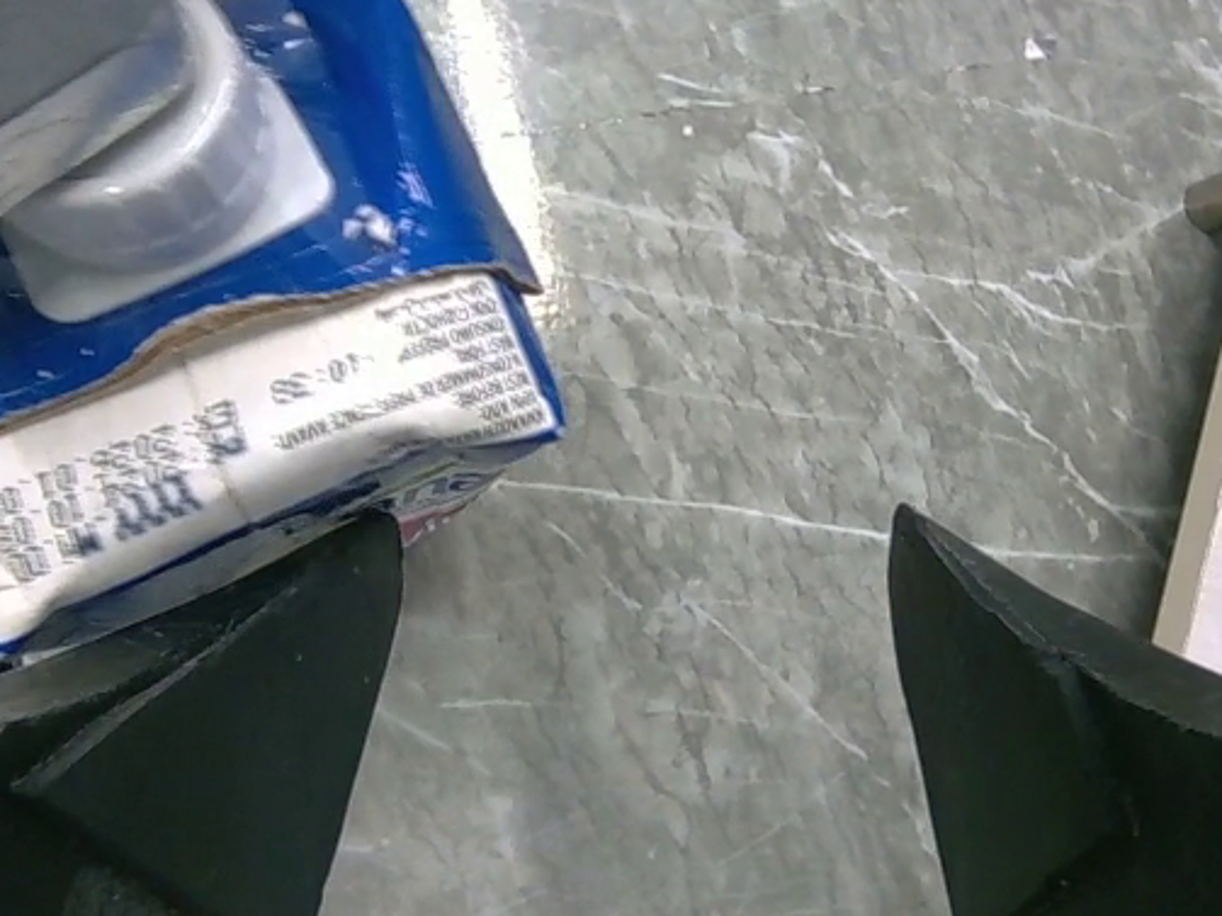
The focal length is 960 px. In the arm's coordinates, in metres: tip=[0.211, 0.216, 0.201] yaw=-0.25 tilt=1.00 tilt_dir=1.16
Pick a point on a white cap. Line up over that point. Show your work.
White cap: pixel (176, 188)
Spot straight below the gripper: (528, 521)
Gap right in the picture ≈ -0.056 m
Gap up in the picture ≈ 0.033 m
Picture right, in the arm's axes = (cos(yaw), sin(yaw)) = (cos(-0.25), sin(-0.25)) = (0.969, -0.247)
Picture up, in the arm's axes = (-sin(yaw), cos(yaw)) = (0.247, 0.969)
Move = gap right · picture right + gap up · picture up = -0.056 · (0.969, -0.247) + 0.033 · (0.247, 0.969) = (-0.046, 0.046) m
New position = tip + move = (0.211, 0.216) + (-0.046, 0.046) = (0.165, 0.262) m
Distance to move = √((-0.046)² + 0.046²) = 0.065 m
Already lined up (within 0.02 m)? 0.065 ≥ 0.02, so no
